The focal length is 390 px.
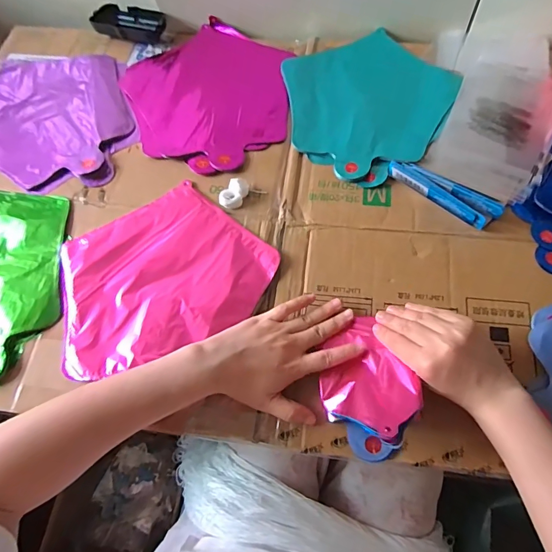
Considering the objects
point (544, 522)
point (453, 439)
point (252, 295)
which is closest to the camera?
point (544, 522)

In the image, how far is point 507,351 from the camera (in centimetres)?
38.5

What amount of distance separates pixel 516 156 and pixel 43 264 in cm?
57.9

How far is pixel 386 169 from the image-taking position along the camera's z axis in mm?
485

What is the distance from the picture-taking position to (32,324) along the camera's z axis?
43.9 cm

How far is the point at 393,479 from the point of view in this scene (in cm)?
45.0

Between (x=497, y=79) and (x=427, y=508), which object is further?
(x=497, y=79)

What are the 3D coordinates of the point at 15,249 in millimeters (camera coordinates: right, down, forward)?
(-308, -30, 487)

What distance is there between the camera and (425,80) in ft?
1.820

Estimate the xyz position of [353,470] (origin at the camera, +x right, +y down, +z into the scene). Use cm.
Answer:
(9.8, 24.6, 47.7)

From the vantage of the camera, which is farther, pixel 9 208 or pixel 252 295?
pixel 9 208

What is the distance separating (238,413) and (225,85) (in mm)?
447

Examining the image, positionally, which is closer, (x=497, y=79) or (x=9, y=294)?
(x=9, y=294)

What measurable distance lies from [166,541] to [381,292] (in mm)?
413

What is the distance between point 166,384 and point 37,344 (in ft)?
0.634

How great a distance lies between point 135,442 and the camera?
0.863 metres

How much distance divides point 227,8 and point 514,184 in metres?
0.484

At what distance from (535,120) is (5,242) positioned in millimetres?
675

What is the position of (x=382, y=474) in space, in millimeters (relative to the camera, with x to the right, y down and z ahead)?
(130, 241, 457)

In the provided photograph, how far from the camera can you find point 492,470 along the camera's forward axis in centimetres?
34.1

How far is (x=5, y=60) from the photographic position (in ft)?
2.130

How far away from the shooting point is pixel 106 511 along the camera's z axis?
0.810 metres

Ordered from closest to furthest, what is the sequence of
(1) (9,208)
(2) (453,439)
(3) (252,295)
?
1. (2) (453,439)
2. (3) (252,295)
3. (1) (9,208)
